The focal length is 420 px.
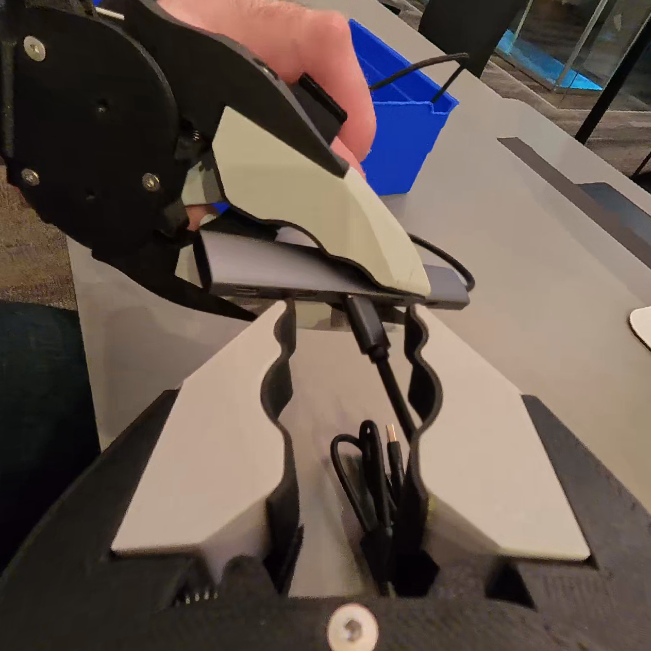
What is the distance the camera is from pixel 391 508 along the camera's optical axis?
0.756 feet

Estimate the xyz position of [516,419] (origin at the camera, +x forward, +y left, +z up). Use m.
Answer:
(0.083, -0.040, -0.020)

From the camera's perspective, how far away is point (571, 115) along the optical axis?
9.808 feet

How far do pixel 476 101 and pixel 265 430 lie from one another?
0.82 m

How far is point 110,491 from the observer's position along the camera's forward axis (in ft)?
0.23

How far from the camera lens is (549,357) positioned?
343mm

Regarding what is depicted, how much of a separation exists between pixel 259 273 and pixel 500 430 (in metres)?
0.09

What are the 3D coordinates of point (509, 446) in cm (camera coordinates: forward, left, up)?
(7.6, -3.6, -2.3)

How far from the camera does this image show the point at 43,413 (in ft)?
0.94

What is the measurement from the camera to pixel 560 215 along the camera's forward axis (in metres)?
0.51

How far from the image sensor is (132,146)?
139mm

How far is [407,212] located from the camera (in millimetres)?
452

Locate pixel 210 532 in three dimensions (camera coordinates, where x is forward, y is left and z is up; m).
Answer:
(0.064, 0.017, -0.032)

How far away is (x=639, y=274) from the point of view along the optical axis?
0.46m

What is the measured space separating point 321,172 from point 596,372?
322mm
